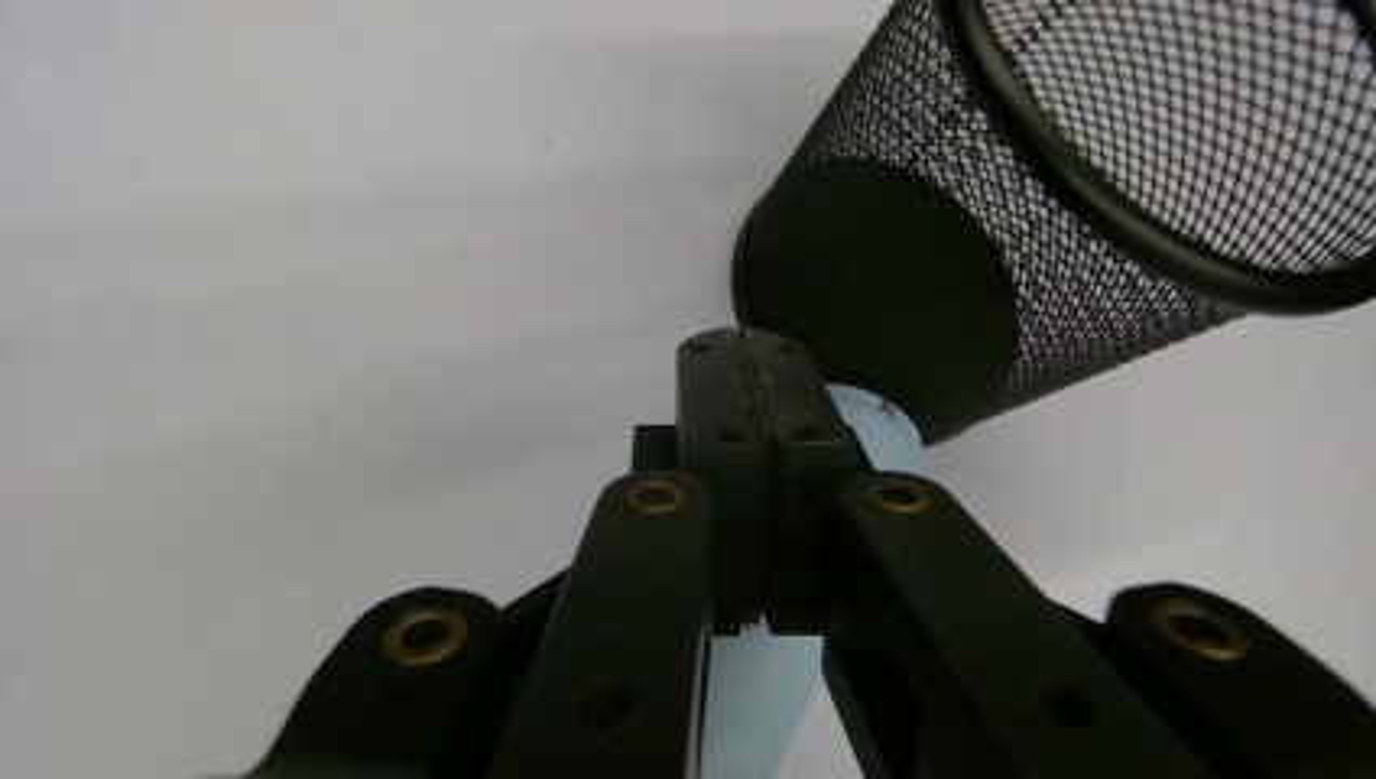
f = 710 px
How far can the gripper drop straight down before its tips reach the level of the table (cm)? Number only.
5.9
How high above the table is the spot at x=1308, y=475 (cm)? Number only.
0.0
